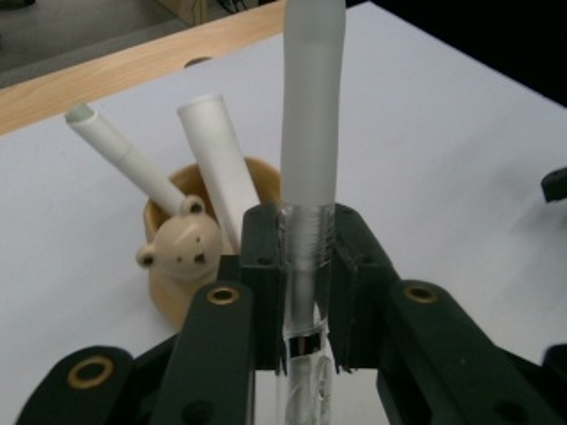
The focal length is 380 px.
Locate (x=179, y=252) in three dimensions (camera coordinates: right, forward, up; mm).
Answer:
(-40, 145, -15)

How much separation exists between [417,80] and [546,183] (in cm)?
18.5

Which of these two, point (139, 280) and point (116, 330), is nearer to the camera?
point (116, 330)

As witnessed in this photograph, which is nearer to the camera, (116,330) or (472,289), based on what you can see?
(116,330)

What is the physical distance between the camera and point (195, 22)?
164.6cm

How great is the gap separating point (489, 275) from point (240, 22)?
0.419m

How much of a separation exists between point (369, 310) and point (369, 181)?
9.89 inches

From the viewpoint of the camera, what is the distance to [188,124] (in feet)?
0.603

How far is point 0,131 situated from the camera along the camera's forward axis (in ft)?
1.085

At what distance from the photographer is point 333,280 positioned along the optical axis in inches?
3.42

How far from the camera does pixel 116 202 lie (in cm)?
27.5

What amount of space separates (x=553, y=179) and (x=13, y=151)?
0.413 metres

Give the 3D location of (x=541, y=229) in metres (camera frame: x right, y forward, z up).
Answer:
(0.199, 0.311, -0.013)

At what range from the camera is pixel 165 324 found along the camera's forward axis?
0.227m

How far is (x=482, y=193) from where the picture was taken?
32.8 cm

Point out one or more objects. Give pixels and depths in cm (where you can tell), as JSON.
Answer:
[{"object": "tan bear-faced cup", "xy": [183, 257], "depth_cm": 14.6}, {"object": "frosted cap", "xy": [314, 98]}]

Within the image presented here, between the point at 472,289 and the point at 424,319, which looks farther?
the point at 472,289

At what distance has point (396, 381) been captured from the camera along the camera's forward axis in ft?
0.241
